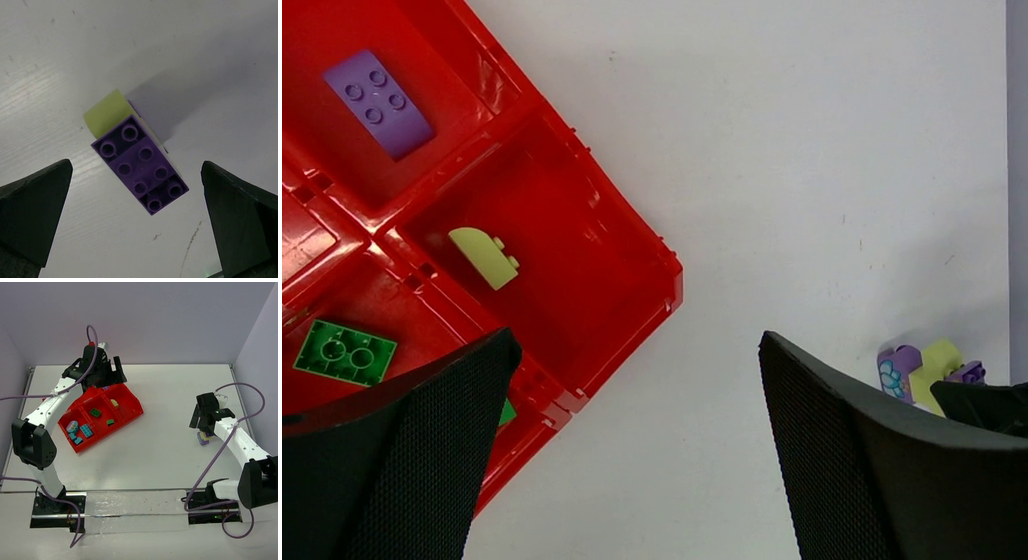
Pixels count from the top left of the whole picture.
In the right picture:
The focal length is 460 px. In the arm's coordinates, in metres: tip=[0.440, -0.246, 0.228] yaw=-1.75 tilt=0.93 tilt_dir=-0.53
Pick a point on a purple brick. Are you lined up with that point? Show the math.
Purple brick: pixel (379, 88)
Spot straight below the gripper: (530, 297)
Gap right in the picture ≈ -0.095 m
Gap up in the picture ≈ 0.130 m
Picture right, in the arm's axes = (cos(yaw), sin(yaw)) = (cos(-1.75), sin(-1.75)) = (-0.178, -0.984)
Picture up, in the arm's axes = (-sin(yaw), cos(yaw)) = (0.984, -0.178)
Move = gap right × picture right + gap up × picture up = -0.095 × (-0.178, -0.984) + 0.130 × (0.984, -0.178) = (0.145, 0.070) m
Target = tip + move = (0.440, -0.246) + (0.145, 0.070) = (0.585, -0.176) m
Distance to move = √(0.145² + 0.070²) = 0.161 m
Lined up (within 0.02 m)? 0.161 ≥ 0.02, so no
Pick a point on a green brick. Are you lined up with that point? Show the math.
Green brick: pixel (346, 351)
Spot straight below the gripper: (530, 297)
Gap right in the picture ≈ -0.115 m
Gap up in the picture ≈ -0.031 m
Picture right, in the arm's axes = (cos(yaw), sin(yaw)) = (cos(-1.75), sin(-1.75)) = (-0.178, -0.984)
Picture up, in the arm's axes = (-sin(yaw), cos(yaw)) = (0.984, -0.178)
Move = gap right × picture right + gap up × picture up = -0.115 × (-0.178, -0.984) + (-0.031) × (0.984, -0.178) = (-0.010, 0.119) m
Target = tip + move = (0.440, -0.246) + (-0.010, 0.119) = (0.430, -0.127) m
Distance to move = √((-0.010)² + 0.119²) = 0.119 m
Lined up (within 0.02 m)? 0.119 ≥ 0.02, so no
